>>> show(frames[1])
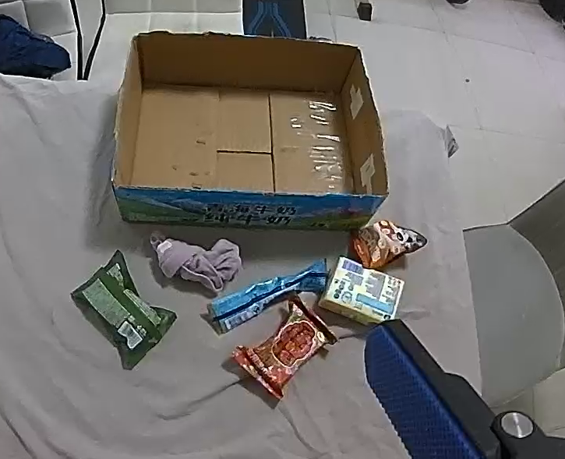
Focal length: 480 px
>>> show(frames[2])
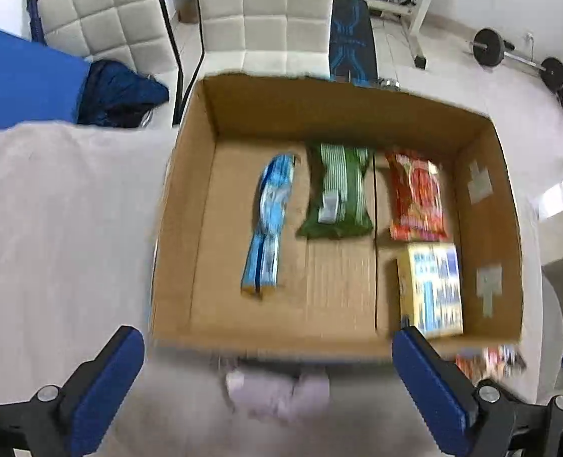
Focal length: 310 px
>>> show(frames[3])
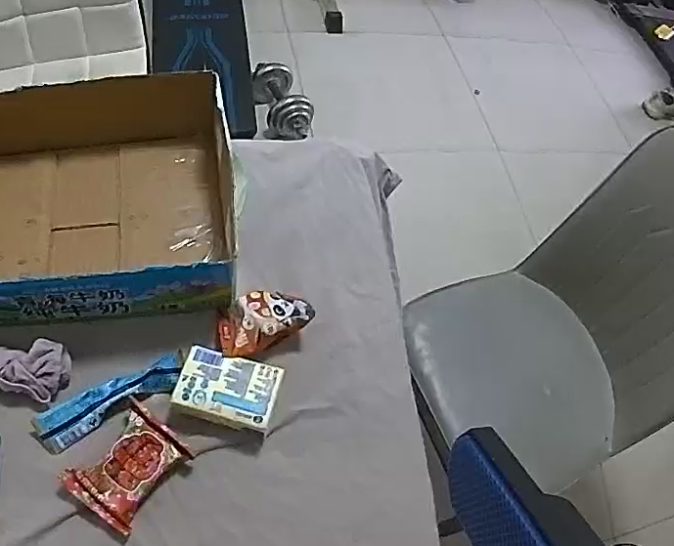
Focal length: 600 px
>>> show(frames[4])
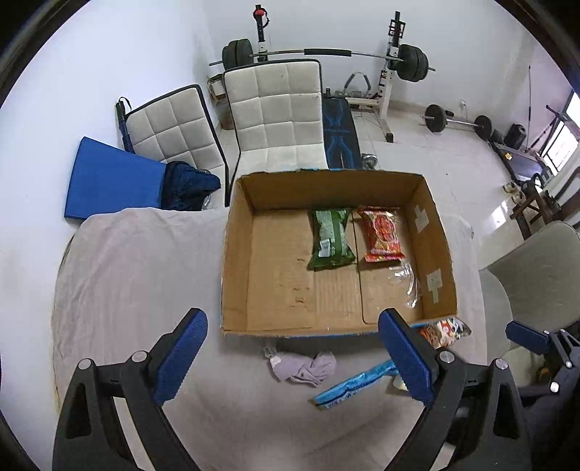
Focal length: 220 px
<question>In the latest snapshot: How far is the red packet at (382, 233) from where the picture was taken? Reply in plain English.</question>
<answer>Looks like 37.5 centimetres.</answer>
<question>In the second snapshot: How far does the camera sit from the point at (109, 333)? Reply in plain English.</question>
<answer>29.7 centimetres or so.</answer>
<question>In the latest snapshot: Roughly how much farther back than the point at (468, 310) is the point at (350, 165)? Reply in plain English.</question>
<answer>95.3 centimetres.</answer>
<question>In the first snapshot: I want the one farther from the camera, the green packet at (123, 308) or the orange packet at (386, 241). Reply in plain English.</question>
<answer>It's the orange packet.</answer>
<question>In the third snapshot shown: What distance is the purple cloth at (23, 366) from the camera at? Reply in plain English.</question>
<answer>About 51.6 centimetres from the camera.</answer>
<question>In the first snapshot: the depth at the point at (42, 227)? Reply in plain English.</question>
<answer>It's roughly 49.8 centimetres from the lens.</answer>
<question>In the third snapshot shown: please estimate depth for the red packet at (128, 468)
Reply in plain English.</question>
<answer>Estimated at 51.0 centimetres.</answer>
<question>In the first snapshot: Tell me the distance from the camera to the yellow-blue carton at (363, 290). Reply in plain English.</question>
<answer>Somewhere near 53.1 centimetres.</answer>
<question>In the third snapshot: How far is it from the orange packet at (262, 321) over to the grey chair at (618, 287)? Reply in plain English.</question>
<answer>The distance is about 76.2 centimetres.</answer>
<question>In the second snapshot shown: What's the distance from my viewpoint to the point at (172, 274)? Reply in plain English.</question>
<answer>Somewhere near 25.2 centimetres.</answer>
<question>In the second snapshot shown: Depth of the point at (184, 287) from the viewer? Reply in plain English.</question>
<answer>It's 28.4 centimetres away.</answer>
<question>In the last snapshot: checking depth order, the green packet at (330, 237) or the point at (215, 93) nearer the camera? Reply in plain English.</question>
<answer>It's the green packet at (330, 237).</answer>
